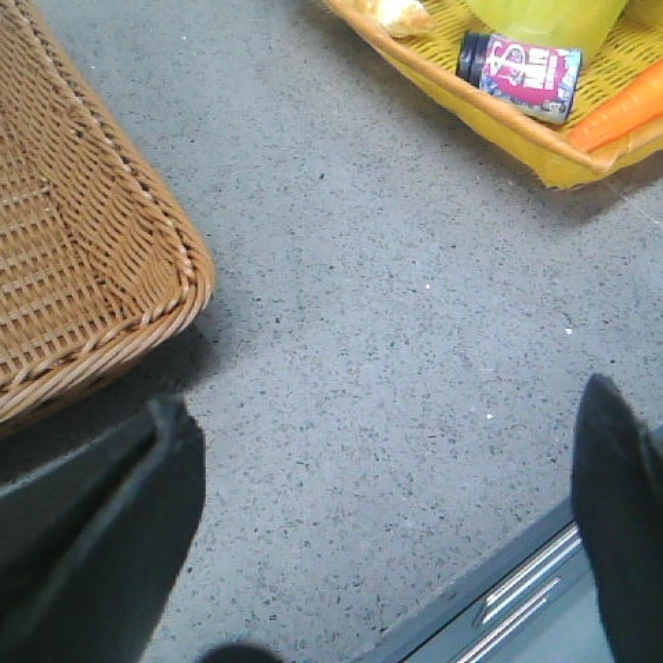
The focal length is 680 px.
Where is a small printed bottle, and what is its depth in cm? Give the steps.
Position in the image: (518, 72)
Endpoints: (457, 66), (577, 89)
Size in the image = sqrt((577 - 457)^2 + (89 - 66)^2) = 122 px
Actual size: about 7.7 cm
Distance from the camera = focal length * actual size / size in the image = 680 * 7.7 / 122 = 42.9 cm
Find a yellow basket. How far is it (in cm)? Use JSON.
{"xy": [446, 83], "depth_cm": 39.6}
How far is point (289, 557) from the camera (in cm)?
27.9
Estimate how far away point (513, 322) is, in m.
0.365
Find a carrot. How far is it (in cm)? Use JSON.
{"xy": [647, 97], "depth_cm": 43.6}
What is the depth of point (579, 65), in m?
0.430
